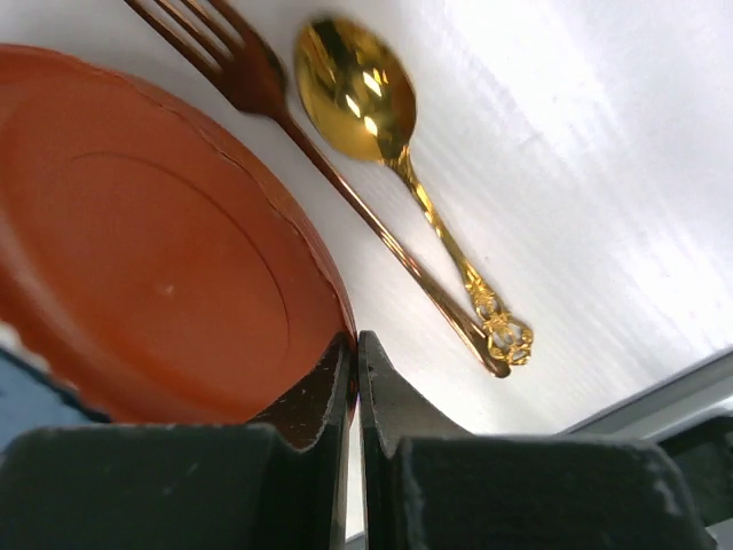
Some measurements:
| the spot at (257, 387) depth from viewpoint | 19.3 cm |
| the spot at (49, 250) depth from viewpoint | 18.4 cm |
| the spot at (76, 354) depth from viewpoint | 20.2 cm |
